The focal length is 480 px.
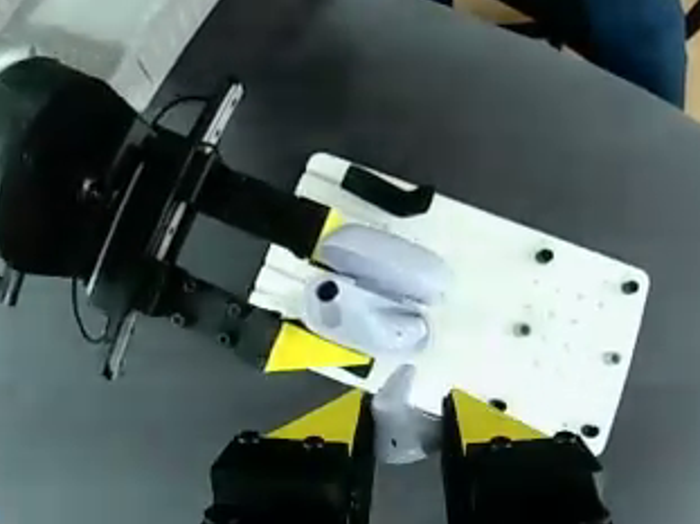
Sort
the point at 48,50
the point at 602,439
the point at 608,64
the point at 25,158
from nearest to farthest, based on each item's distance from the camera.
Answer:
1. the point at 25,158
2. the point at 602,439
3. the point at 48,50
4. the point at 608,64

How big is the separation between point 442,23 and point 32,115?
15.36 inches

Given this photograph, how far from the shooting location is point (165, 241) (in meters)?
0.181

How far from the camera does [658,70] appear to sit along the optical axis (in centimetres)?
64.7

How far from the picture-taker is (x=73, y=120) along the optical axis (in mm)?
131

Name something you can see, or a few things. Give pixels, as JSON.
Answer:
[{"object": "small white earbud", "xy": [395, 432]}]

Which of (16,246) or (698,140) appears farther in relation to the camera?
(698,140)

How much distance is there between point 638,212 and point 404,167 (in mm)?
210

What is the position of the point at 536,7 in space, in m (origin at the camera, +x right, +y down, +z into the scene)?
(0.361, -0.510, 0.802)

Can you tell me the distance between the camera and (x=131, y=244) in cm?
17.4

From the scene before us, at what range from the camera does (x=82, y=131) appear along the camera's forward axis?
0.137m

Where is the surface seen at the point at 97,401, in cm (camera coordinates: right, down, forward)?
(-21.8, 12.0, 35.4)

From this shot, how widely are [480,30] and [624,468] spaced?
0.419 metres

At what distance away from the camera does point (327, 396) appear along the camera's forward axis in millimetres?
347

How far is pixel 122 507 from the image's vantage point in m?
0.337

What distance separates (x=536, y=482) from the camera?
0.077m

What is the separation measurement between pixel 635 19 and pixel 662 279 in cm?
59.6

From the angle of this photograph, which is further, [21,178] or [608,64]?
[608,64]
